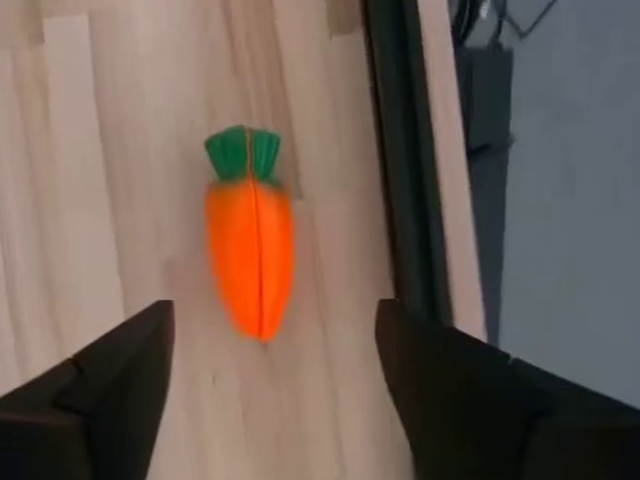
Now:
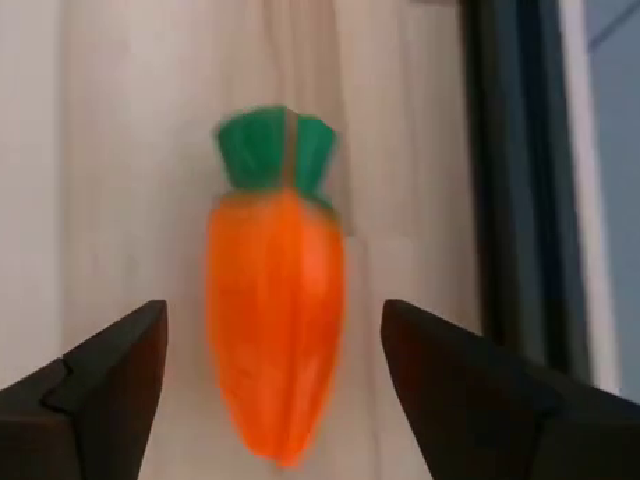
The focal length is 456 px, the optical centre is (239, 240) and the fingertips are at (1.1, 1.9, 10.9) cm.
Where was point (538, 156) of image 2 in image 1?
[414, 144]
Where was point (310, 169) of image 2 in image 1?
[264, 164]
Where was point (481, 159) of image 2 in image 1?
[381, 145]
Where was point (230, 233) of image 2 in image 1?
[219, 208]
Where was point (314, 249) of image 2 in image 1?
[269, 214]
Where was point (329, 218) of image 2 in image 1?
[279, 194]
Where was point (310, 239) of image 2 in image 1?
[267, 210]
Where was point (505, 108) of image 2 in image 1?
[392, 111]
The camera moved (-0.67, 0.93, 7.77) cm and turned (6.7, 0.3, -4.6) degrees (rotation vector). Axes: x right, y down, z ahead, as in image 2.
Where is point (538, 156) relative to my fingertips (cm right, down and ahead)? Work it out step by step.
In image 1: (414, 144)
Lens distortion: small
With the camera's turn undone = (414, 144) rotated by (-6.7, -0.3, 4.6) degrees = (413, 213)
Shift in x = 413 - 538 = -125 px
Pixels from centre = 413 - 239 = 174 px
Depth = (focal length × move right - pixels from centre × move ahead) / shift = (456 × (-0.67) - 174 × 7.77) / (-125) = (-305.52 - 1351.98) / (-125) = -1657.5 / (-125) = 13.3 cm
Right of the camera ≈ 8.9 cm
Down from the camera ≈ -2.5 cm
Offset = (right, down, depth) - fingertips = (8.9, -2.5, 13.3) - (1.1, 1.9, 10.9) = (7.8, -4.4, 2.4) cm
Between the fingers? no
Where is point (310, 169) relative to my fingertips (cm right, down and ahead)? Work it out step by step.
In image 1: (264, 164)
Lens distortion: small
With the camera's turn undone = (264, 164) rotated by (-6.7, -0.3, 4.6) degrees = (265, 220)
Shift in y = 220 - 169 = 51 px
Pixels from centre = 220 - 240 = -20 px
Depth = (focal length × move down - pixels from centre × move ahead) / shift = (456 × 0.93 - (-20) × 7.77) / 51 = (424.08 - (-155.4)) / 51 = 579.48 / 51 = 11.4 cm
Right of the camera = (x - centre x) × depth / focal length = (310 - 239) × 11.4 / 456 = 1.8 cm
Down from the camera = (y - centre y) × depth / focal length = (169 - 240) × 11.4 / 456 = -1.8 cm
Offset = (right, down, depth) - fingertips = (1.8, -1.8, 11.4) - (1.1, 1.9, 10.9) = (0.7, -3.7, 0.5) cm
Between the fingers? no
